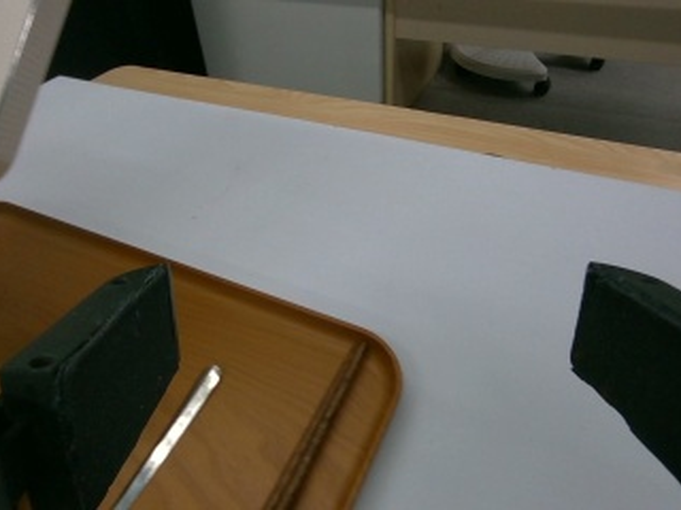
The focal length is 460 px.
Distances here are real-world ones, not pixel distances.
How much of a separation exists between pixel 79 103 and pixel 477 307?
50.3 centimetres

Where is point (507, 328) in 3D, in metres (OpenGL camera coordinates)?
(0.095, -0.042, -0.264)

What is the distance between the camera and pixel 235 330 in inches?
10.69

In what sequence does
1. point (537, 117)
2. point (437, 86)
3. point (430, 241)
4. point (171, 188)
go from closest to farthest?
point (430, 241)
point (171, 188)
point (537, 117)
point (437, 86)

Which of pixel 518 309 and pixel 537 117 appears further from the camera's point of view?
pixel 537 117

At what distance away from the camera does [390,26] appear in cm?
137.7

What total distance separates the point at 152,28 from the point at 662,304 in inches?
60.14

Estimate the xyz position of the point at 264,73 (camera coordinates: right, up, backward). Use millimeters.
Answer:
(-270, 651, -1648)

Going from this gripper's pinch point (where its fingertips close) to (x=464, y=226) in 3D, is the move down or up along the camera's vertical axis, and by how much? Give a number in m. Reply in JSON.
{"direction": "up", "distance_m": 0.027}

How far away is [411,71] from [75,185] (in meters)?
1.44

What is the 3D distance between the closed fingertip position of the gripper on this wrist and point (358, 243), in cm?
21.2

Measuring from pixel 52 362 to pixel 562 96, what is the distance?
1.95 meters

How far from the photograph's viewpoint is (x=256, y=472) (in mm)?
212

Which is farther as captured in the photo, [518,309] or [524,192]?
[524,192]

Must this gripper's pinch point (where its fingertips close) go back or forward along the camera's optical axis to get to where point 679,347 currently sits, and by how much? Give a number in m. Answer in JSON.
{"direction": "back", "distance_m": 0.039}

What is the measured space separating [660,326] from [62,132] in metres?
0.55

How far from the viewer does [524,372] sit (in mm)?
243

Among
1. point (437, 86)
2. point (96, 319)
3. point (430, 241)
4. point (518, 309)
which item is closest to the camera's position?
point (96, 319)

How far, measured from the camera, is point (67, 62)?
111.5 cm

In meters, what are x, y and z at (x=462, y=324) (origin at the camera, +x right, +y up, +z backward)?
(0.071, -0.040, -0.268)

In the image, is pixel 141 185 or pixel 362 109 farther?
pixel 362 109

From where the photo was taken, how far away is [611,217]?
326 millimetres

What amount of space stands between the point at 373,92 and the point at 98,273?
4.443ft

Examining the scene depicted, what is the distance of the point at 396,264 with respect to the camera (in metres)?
0.31

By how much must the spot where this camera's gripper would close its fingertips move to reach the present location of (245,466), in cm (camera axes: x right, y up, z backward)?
(-5.2, -9.2, -10.2)

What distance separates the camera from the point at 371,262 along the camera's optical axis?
31.0 cm

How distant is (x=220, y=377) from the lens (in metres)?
0.25
